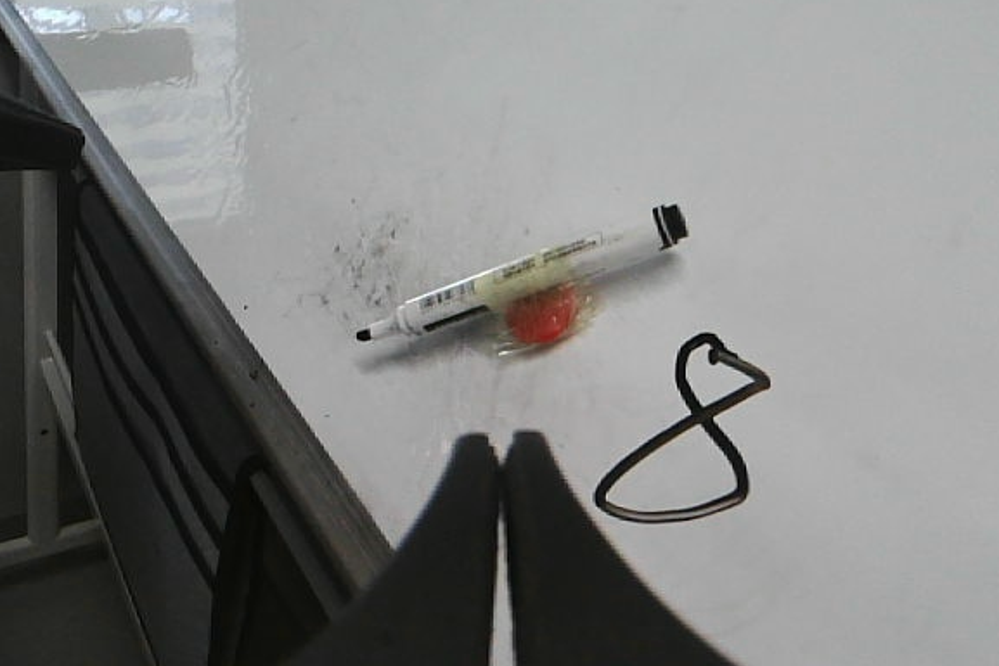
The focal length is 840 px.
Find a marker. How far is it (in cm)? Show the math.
Location: (599, 253)
Edge pixels: (360, 340), (683, 221)
Size in the image = √((683 - 360)² + (340 - 221)²) = 344 px
Real size ≈ 13.7 cm
Distance from the camera = focal length · real size / size in the image = 840 · 13.7 / 344 = 33.5 cm
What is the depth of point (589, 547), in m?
0.082
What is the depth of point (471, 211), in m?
0.377
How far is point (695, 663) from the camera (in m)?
0.064
